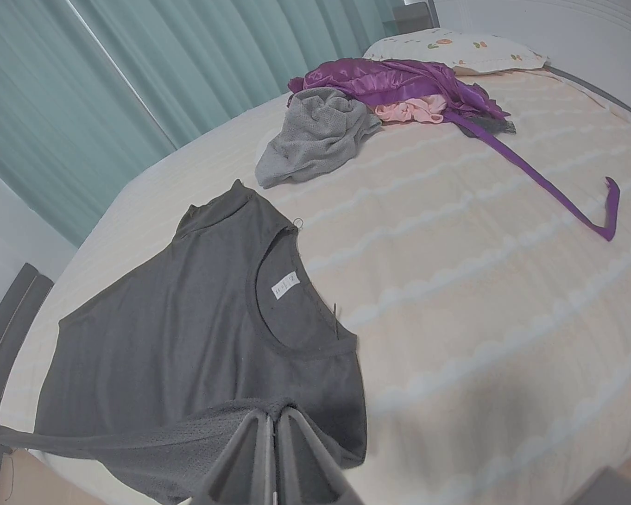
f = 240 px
| point column 89, row 330 depth estimate | 31.8 cm |
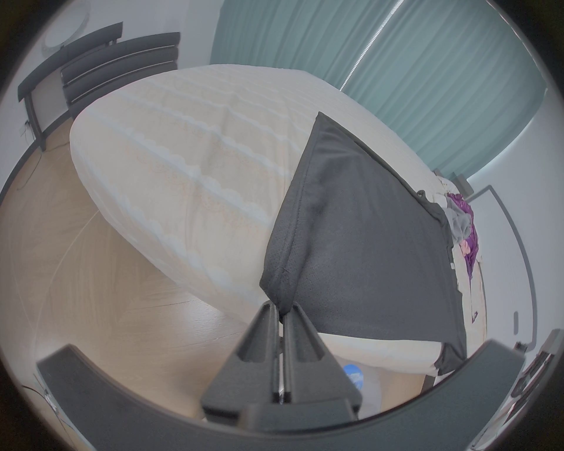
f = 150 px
| point column 172, row 122 depth estimate | 17.2 cm |
